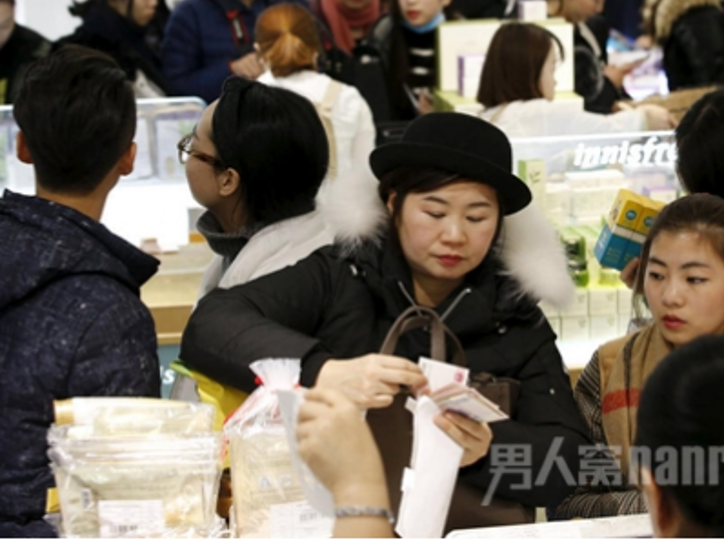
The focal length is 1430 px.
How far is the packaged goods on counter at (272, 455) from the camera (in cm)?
242.4
